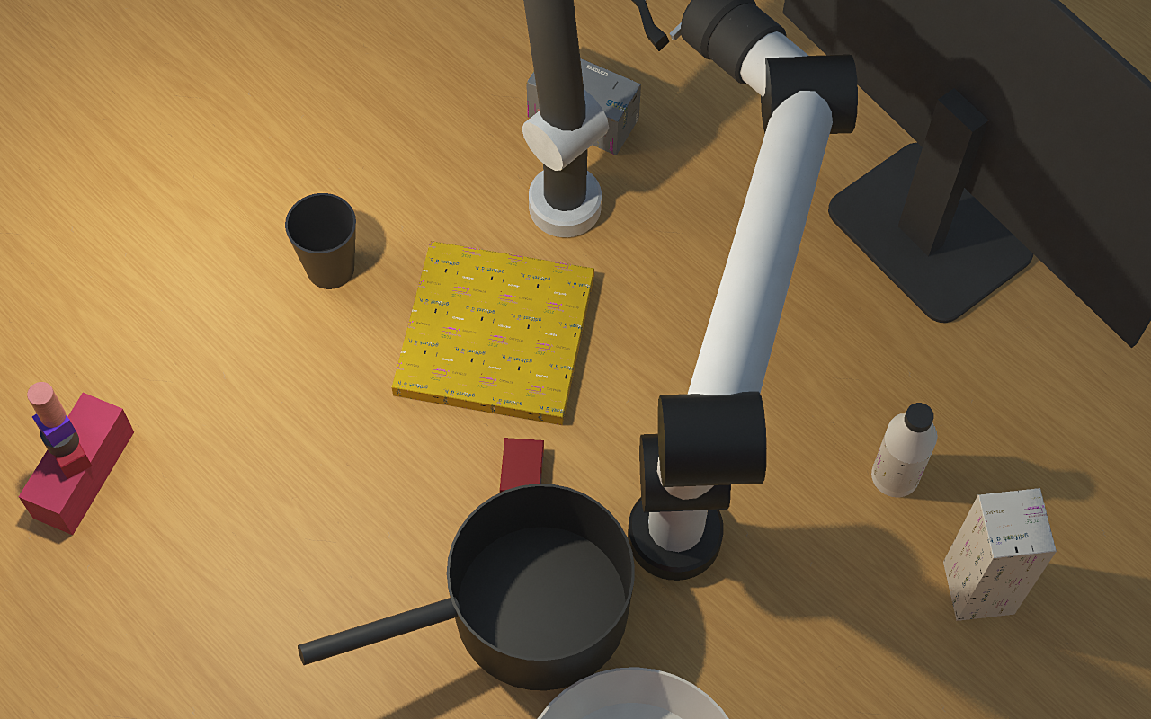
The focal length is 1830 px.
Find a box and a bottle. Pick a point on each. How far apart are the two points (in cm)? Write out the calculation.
Box: at (495, 332), depth ≈ 218.2 cm
Bottle: at (905, 451), depth ≈ 201.1 cm
Offset in the image plane ≈ 47.6 cm
Depth offset = 218.2 − 201.1 = 17.1 cm
Total distance = √(offset in the image plane² + depth offset²) = √(47.6² + 17.1²) = 50.6 cm
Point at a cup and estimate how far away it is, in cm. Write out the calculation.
Pixel: (324, 232)
Edge pixels: (320, 193), (320, 287)
Size in pixels = 287 − 193 = 94 px
Real size ≈ 11.4 cm
Distance = focal length × real size / size in pixels = 1830 × 11.4 / 94 = 221.9 cm
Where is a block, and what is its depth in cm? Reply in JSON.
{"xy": [79, 491], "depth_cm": 205.8}
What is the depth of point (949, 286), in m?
2.231
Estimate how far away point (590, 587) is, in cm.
205.7
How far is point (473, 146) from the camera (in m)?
2.330
